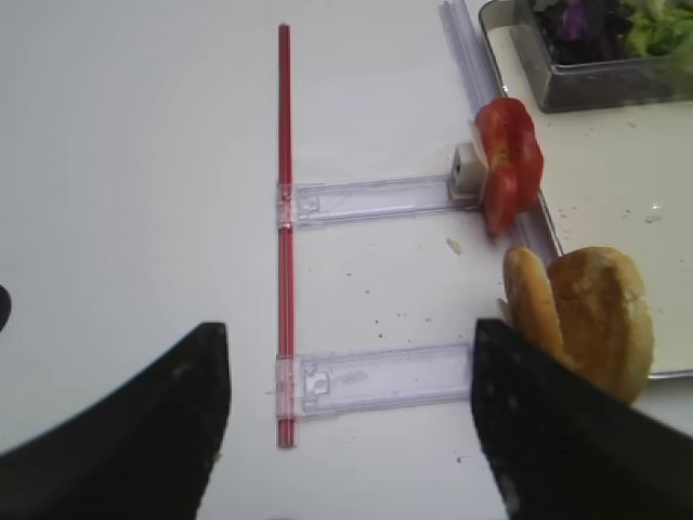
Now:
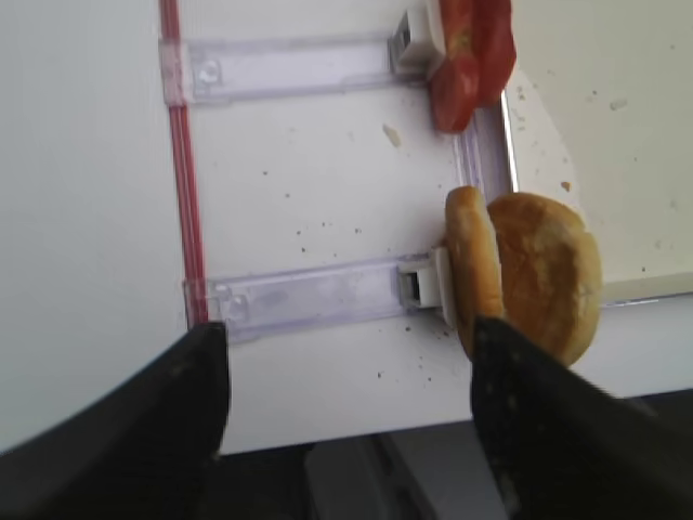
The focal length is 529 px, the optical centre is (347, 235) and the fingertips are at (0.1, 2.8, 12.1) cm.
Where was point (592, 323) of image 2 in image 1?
[645, 325]
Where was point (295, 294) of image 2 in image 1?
[373, 372]
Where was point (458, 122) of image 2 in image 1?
[504, 215]
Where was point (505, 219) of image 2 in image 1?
[557, 277]
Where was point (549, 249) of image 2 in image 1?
[596, 281]
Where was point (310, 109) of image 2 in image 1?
[387, 228]
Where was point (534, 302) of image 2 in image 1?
[593, 334]
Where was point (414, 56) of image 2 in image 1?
[466, 179]
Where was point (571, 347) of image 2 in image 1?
[631, 356]
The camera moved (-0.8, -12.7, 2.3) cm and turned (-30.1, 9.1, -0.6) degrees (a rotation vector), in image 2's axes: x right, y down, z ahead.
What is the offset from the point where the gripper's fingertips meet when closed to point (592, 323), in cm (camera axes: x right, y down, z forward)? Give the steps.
Match in image 1: (645, 325)
Lens distortion: small
With the camera's turn undone = (645, 325) rotated by (30.1, -9.1, 0.6) degrees = (553, 44)
Shift in y = 44 − 323 = -279 px
Pixels from centre = 44 − 235 = -191 px
Depth = (focal length × move down − pixels from centre × move ahead) ÷ shift = (529 × (-12.7) − (-191) × 2.3) ÷ (-279) = (-6718.3 − (-439.3)) ÷ (-279) = -6279 ÷ (-279) = 22.5 cm
Right of the camera = (x − centre x) × depth ÷ focal length = (592 − 347) × 22.5 ÷ 529 = 10.4 cm
Down from the camera = (y − centre y) × depth ÷ focal length = (323 − 235) × 22.5 ÷ 529 = 3.7 cm
From the fingertips = (right, down, depth) − fingertips = (10.4, 3.7, 22.5) − (0.1, 2.8, 12.1) = (10.3, 0.9, 10.4) cm
Between the fingers? no
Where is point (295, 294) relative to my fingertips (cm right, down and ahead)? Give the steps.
Match in image 1: (373, 372)
Lens distortion: small
With the camera's turn undone = (373, 372) rotated by (30.1, -9.1, 0.6) degrees = (287, 87)
Shift in y = 87 − 294 = -207 px
Pixels from centre = 87 − 235 = -148 px
Depth = (focal length × move down − pixels from centre × move ahead) ÷ shift = (529 × (-12.7) − (-148) × 2.3) ÷ (-207) = (-6718.3 − (-340.4)) ÷ (-207) = -6377.9 ÷ (-207) = 30.8 cm
Right of the camera = (x − centre x) × depth ÷ focal length = (295 − 347) × 30.8 ÷ 529 = -3.0 cm
Down from the camera = (y − centre y) × depth ÷ focal length = (294 − 235) × 30.8 ÷ 529 = 3.4 cm
From the fingertips = (right, down, depth) − fingertips = (-3.0, 3.4, 30.8) − (0.1, 2.8, 12.1) = (-3.1, 0.6, 18.7) cm
Between the fingers? no
